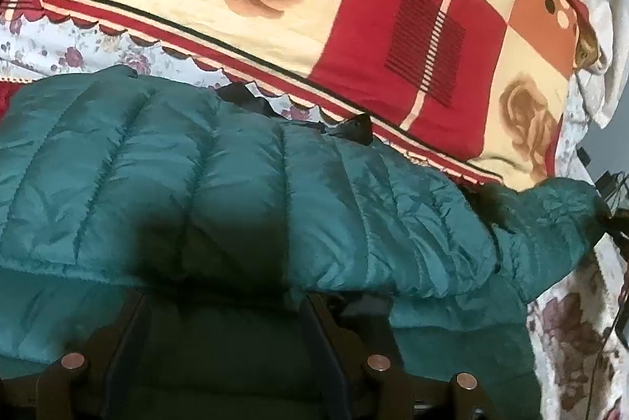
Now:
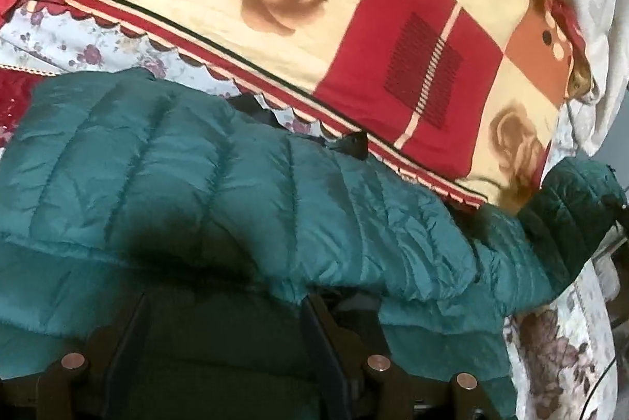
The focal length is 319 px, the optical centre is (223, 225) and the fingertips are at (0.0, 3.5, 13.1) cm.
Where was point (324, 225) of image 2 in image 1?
[322, 223]
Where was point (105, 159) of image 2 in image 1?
[74, 166]
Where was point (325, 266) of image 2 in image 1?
[323, 269]
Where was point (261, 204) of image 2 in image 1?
[248, 203]
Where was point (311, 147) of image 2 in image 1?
[308, 134]
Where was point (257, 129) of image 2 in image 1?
[246, 119]
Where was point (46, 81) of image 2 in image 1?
[22, 90]
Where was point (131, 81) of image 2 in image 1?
[108, 81]
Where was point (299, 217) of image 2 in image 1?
[292, 215]
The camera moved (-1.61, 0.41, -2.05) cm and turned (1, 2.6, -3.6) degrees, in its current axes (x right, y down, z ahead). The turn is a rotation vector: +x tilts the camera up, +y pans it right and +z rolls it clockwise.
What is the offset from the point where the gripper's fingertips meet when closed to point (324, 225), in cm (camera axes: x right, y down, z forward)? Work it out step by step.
In image 1: (322, 223)
Lens distortion: small
Without the rotation = (322, 223) rotated by (-1, -2.6, 3.6) degrees = (306, 234)
Disparity in x = 306 - 324 = -18 px
Pixels from centre = 306 - 223 = 83 px
Depth = (focal length · move right - pixels from centre · move ahead) / disparity = (319 · (-1.61) - 83 · (-2.05)) / (-18) = (-513.59 - (-170.15)) / (-18) = -343.44 / (-18) = 19.1 cm
Right of the camera ≈ 6.3 cm
Down from the camera ≈ 0.0 cm
From the fingertips = (right, down, depth) - fingertips = (6.3, 0.0, 19.1) - (0.0, 3.5, 13.1) = (6.3, -3.5, 6.0) cm
Between the fingers? no
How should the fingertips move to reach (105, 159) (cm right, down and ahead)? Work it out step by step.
In image 1: (74, 166)
Lens distortion: too large to triangulate
Depth ≈ 17.2 cm
Right of the camera ≈ -6.8 cm
Down from the camera ≈ -3.8 cm
From the fingertips = (right, down, depth) - fingertips = (-6.8, -3.8, 17.2) - (0.0, 3.5, 13.1) = (-6.8, -7.3, 4.1) cm
Between the fingers? no
